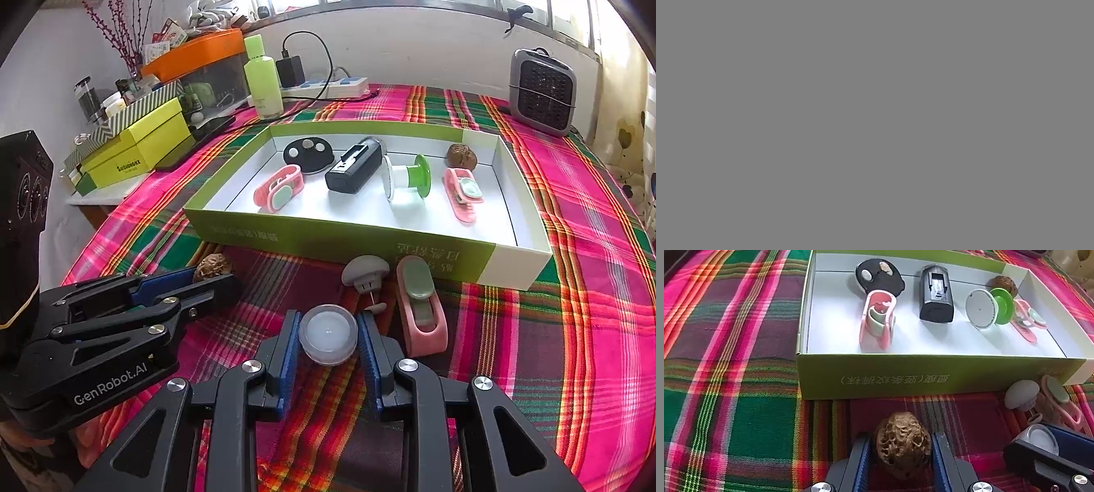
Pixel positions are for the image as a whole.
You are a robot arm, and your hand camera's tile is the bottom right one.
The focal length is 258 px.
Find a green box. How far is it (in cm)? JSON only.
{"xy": [942, 379], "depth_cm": 14.2}
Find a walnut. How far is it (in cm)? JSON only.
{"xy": [902, 444], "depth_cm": 10.4}
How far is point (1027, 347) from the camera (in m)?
0.214
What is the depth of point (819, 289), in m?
0.201
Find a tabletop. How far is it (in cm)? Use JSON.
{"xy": [692, 407], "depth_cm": 11.5}
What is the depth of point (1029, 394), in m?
0.151
